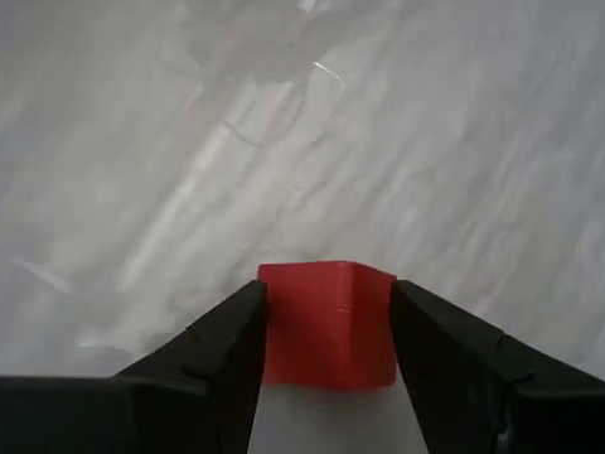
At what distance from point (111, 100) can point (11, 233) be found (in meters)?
0.048

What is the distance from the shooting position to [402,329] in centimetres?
9.5

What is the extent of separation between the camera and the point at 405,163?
0.132m

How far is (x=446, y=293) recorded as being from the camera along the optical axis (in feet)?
0.409

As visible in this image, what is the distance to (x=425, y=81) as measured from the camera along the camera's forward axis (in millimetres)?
140

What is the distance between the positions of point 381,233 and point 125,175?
0.078 meters

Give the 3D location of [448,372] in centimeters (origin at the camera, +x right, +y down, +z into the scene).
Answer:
(2.6, 2.6, 7.5)

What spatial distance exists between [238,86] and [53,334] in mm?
90

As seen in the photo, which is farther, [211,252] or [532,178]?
[532,178]

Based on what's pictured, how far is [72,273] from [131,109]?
52 millimetres

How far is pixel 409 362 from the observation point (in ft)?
0.303

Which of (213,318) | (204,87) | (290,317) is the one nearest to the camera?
(213,318)

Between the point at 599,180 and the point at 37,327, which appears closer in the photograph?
the point at 37,327

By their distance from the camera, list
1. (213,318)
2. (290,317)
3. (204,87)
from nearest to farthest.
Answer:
(213,318)
(290,317)
(204,87)

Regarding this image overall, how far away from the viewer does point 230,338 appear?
7.2cm

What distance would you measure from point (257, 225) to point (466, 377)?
7.0 cm

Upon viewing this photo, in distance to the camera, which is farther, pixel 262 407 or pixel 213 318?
pixel 262 407

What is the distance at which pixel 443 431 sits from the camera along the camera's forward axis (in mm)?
77

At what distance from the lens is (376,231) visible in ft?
0.411

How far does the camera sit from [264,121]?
0.418ft

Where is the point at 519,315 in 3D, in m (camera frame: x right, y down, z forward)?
(0.066, 0.027, 0.127)

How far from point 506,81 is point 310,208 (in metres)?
0.084

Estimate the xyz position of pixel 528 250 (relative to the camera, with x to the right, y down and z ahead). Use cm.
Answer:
(7.1, 0.7, 13.2)
